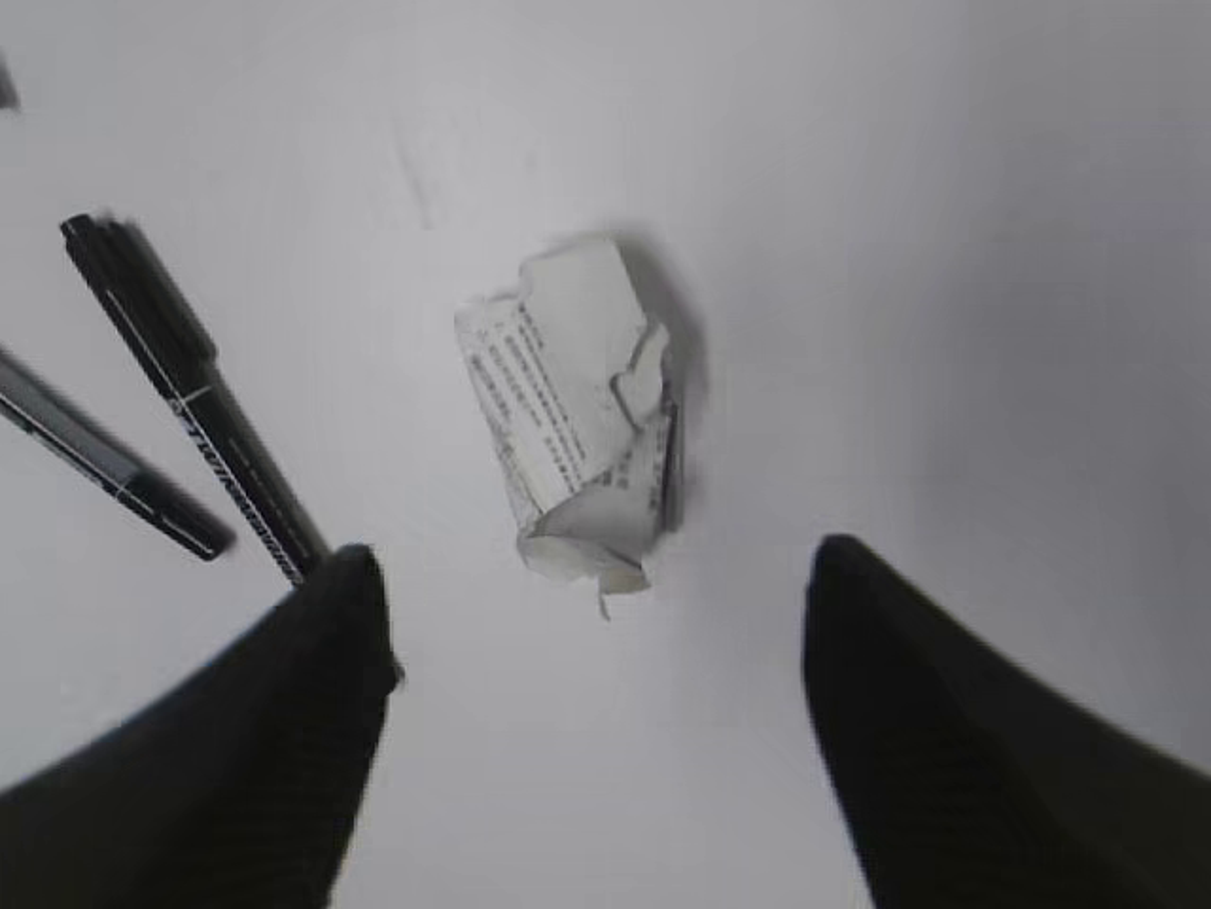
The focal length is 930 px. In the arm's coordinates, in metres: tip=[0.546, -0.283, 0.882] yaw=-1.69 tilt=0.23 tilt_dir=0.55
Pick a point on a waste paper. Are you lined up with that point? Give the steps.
Waste paper: pixel (579, 419)
Where the gripper would land: (654, 423)
Gap right in the image ≈ -0.018 m
Gap up in the image ≈ 0.001 m
Image right, in the arm's axes = (cos(yaw), sin(yaw)) = (cos(-1.69), sin(-1.69)) = (-0.119, -0.993)
Image up, in the arm's axes = (-sin(yaw), cos(yaw)) = (0.993, -0.119)
Move = gap right * image right + gap up * image up = -0.018 * (-0.119, -0.993) + 0.001 * (0.993, -0.119) = (0.003, 0.018) m
New position = tip + move = (0.546, -0.283) + (0.003, 0.018) = (0.549, -0.265) m
Length of the move = sqrt(0.003^2 + 0.018^2) = 0.018 m
Lined up (within 0.02 m)? 0.018 < 0.02, so yes
